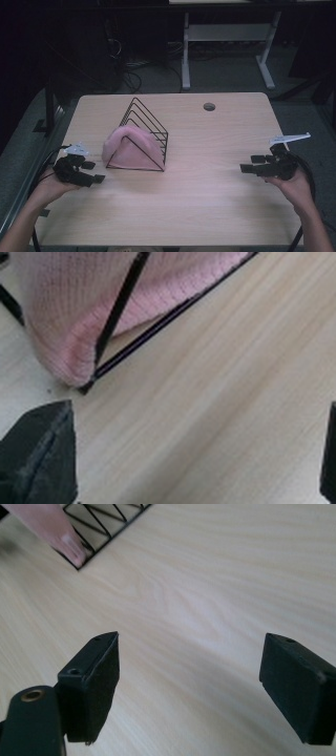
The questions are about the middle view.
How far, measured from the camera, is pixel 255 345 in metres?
0.177

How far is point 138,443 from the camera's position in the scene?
0.518 ft

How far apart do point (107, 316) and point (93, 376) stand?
0.031 metres

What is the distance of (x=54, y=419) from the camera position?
0.300 ft

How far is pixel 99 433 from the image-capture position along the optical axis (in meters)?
0.158

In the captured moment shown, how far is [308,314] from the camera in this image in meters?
0.184

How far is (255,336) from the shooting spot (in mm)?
178

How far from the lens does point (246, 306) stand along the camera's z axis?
18.3cm

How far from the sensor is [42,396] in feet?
0.529

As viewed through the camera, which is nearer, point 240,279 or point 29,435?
point 29,435

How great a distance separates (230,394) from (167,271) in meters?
0.051

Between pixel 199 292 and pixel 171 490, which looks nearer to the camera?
pixel 171 490

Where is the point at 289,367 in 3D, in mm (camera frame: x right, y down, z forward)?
(47, -4, 174)

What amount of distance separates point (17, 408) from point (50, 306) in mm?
58

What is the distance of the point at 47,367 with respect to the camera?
14.5 cm

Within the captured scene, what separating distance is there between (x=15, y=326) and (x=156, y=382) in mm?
58

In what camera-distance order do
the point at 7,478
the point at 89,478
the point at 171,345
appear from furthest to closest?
the point at 171,345 > the point at 89,478 > the point at 7,478

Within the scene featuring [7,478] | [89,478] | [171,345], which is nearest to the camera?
[7,478]

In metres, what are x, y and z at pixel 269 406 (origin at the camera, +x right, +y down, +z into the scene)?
(0.038, 0.011, 0.167)

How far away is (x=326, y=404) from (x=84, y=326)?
0.314 feet

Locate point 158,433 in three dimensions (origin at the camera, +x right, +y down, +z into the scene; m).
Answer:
(-0.003, 0.020, 0.160)

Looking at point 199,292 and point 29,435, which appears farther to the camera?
point 199,292

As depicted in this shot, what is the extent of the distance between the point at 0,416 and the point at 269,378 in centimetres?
10.0
